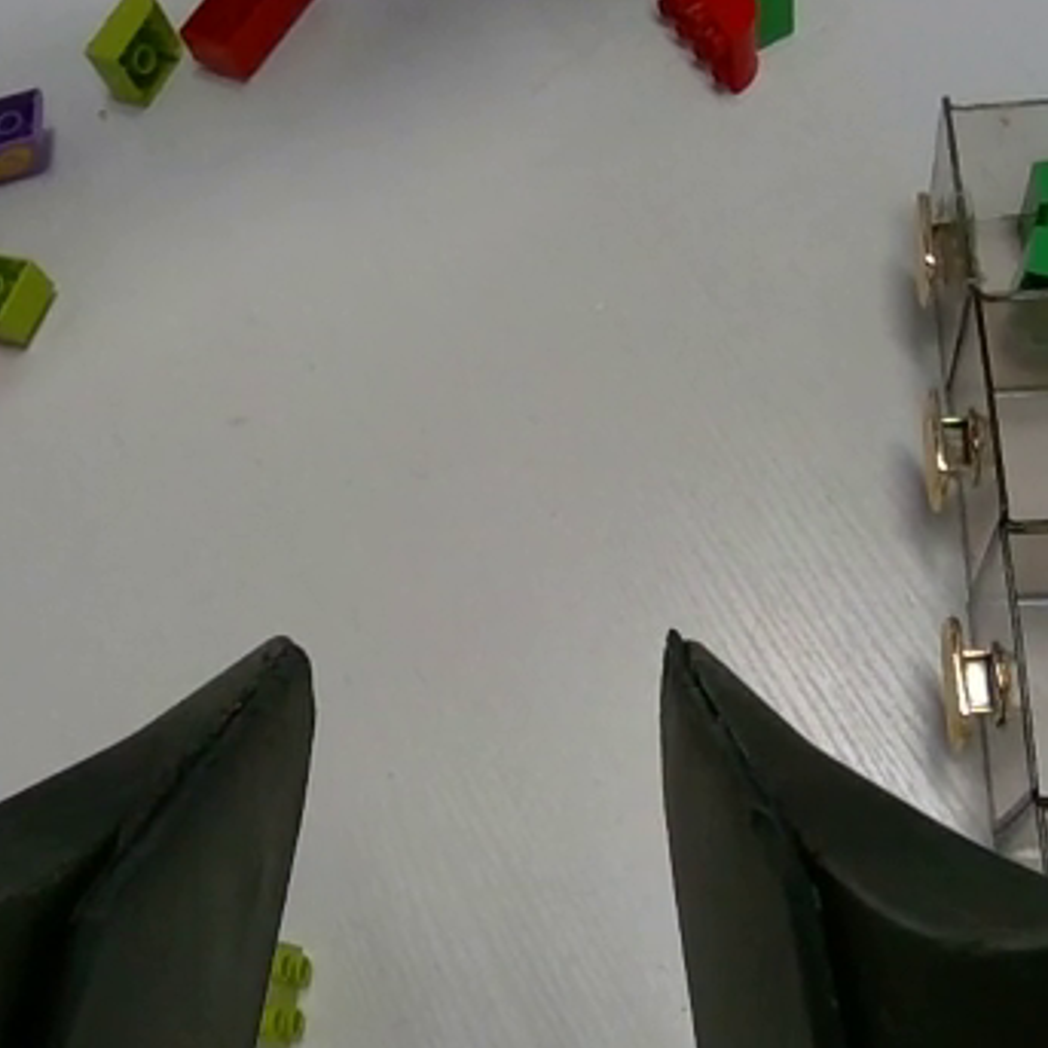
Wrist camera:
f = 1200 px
If the fingers spread to 6cm, is the small green brick near [139, 44] narrow enough for them?

Yep.

For the small green brick near [139, 44] to end up horizontally centred in the image, which way sideways does it need to move?

Right.

